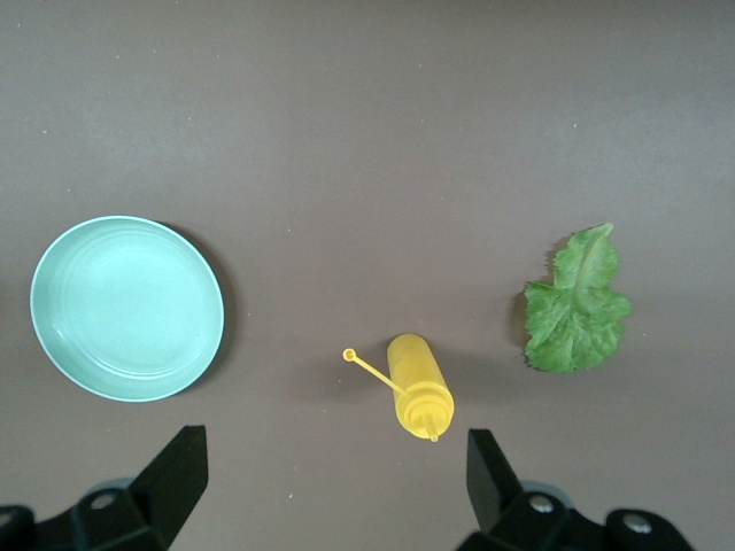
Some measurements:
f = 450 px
- Which edge of the image, left or right, is the gripper closer to than the leaf is?
A. left B. right
- A. left
- To approach the yellow squeeze bottle near [425, 402] from the side facing the leaf, do I come in from the right or left, in the camera view?
A. right B. left
- A. right
- From the camera's view, to sweep the yellow squeeze bottle near [425, 402] away from the gripper, do you sweep to the right?
A. yes B. no
- A. yes
- With y pointing up, when moving the mouse from the yellow squeeze bottle near [425, 402] to the leaf, is the vertical offset positive or negative?
A. negative B. positive
- B. positive
